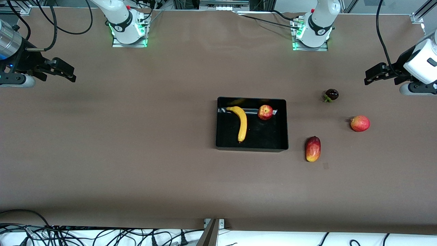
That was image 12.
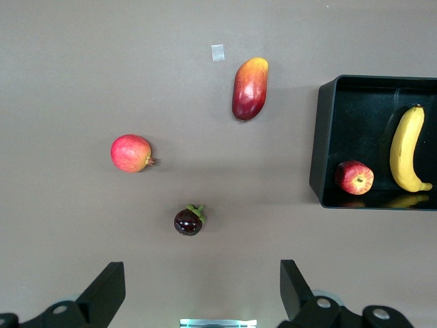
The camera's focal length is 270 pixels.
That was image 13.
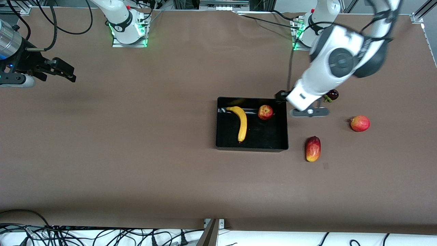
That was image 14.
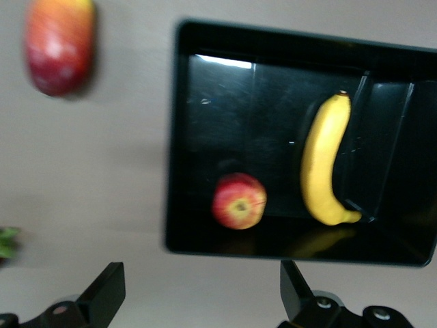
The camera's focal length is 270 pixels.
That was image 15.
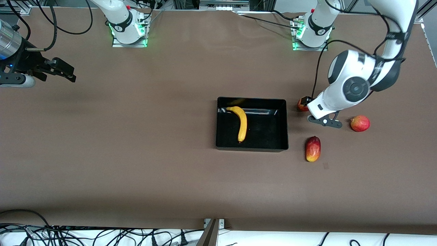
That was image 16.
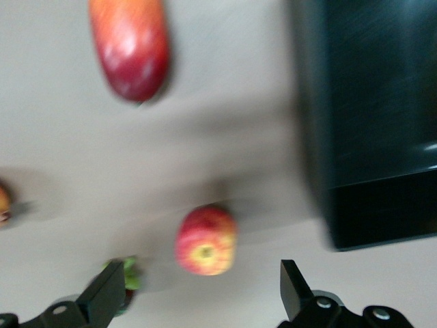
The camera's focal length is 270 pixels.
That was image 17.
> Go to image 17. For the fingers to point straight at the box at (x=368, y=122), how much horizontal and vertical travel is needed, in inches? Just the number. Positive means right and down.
+7, -4
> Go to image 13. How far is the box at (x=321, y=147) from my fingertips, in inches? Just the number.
16
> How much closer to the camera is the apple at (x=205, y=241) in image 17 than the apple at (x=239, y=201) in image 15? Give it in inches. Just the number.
2
